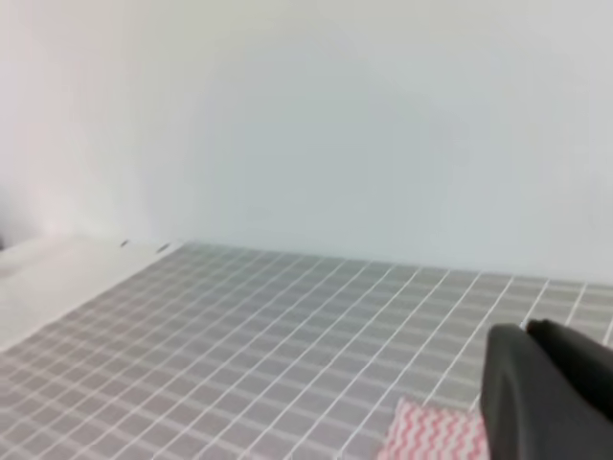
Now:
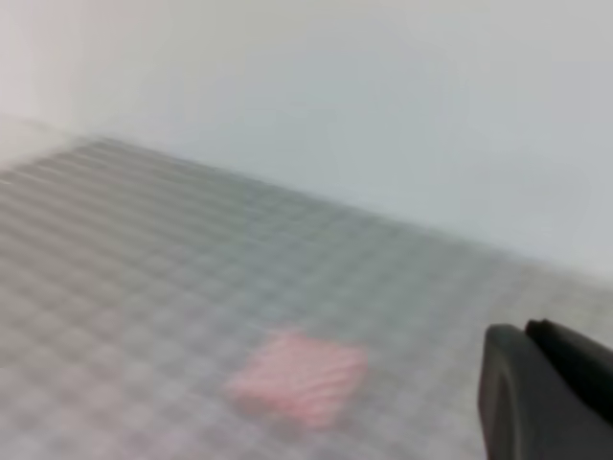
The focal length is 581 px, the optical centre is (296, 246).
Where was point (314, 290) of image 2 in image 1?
[427, 360]
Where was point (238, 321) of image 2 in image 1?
[358, 405]
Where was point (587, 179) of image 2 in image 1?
out of view
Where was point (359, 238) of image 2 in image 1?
[462, 296]
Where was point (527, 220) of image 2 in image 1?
out of view
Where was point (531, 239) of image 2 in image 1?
out of view
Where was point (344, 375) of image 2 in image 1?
[475, 446]
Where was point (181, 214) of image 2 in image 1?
[284, 305]
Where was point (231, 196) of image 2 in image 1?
[327, 278]
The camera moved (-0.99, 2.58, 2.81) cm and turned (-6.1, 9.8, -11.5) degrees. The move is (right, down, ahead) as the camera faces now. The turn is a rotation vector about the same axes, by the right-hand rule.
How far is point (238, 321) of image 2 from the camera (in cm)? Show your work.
Same point in image 1: (358, 405)
Lens distortion: small
Corrected for the turn = (358, 405) rotated by (6.1, -9.8, 11.5) degrees = (233, 340)
Parallax in y = 340 - 321 = 19 px
Pixels from centre = 340 - 246 = 94 px
Depth = (focal length × move down - pixels from centre × move ahead) / parallax = (581 × 2.58 - 94 × 2.81) / 19 = (1498.98 - 264.14) / 19 = 1234.84 / 19 = 65.0 cm
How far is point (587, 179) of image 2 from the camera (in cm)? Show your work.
Same point in image 1: out of view, so can't triangulate
Estimated depth ≈ 70.8 cm
